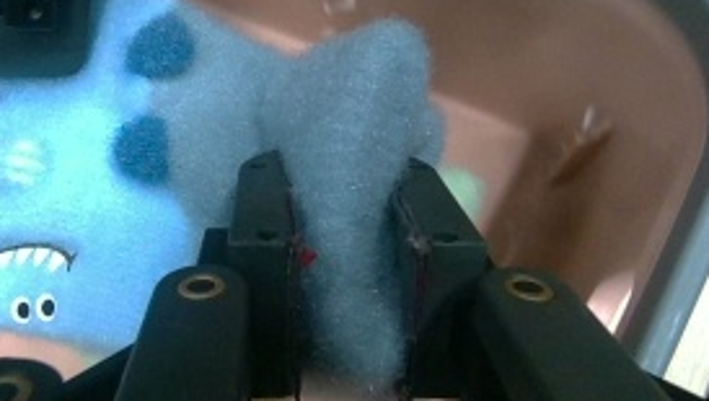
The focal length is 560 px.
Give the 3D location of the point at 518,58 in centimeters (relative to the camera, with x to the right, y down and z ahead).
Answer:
(4.4, -3.9, 15.8)

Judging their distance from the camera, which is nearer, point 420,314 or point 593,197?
point 420,314

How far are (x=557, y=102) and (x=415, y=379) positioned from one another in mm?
113

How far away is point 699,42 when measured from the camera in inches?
4.27

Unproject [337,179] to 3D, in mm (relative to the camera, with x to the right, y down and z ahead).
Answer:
(-3, -3, 86)

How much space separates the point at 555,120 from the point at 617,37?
0.046 meters

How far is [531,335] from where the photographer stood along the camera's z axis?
0.214ft

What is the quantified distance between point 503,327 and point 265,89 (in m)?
0.059

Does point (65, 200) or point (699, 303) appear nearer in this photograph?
point (65, 200)

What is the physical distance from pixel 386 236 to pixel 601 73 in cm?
8.5

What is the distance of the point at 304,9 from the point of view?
0.192 m

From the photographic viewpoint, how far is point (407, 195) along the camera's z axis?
3.38 inches

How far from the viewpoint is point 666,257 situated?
4.06 inches

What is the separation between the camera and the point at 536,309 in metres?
0.070

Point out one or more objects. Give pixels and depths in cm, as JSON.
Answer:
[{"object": "pink bin", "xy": [624, 37], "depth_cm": 12.7}, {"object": "blue fleece glove", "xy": [120, 169], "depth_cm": 9.6}]

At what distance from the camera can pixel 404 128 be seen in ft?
0.301

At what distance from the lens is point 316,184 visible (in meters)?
0.087

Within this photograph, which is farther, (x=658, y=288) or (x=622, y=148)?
(x=622, y=148)
